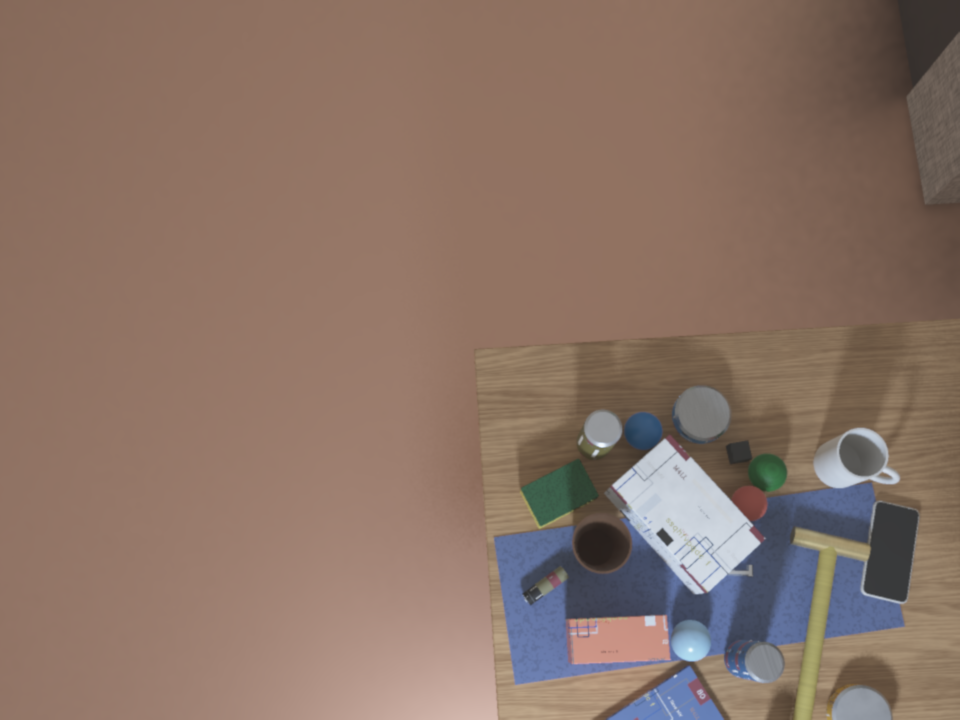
- Depth to the ball at (643, 430), please.
- Seen from the camera, the ball at (643, 430) lies at a depth of 1.58 meters.
- distance camera the point at (695, 536)
- The point at (695, 536) is at a depth of 1.50 meters.
- Checking: how far is the point at (695, 536) from the ball at (643, 430)?
- The segment joining the point at (695, 536) and the ball at (643, 430) has a length of 0.17 meters.
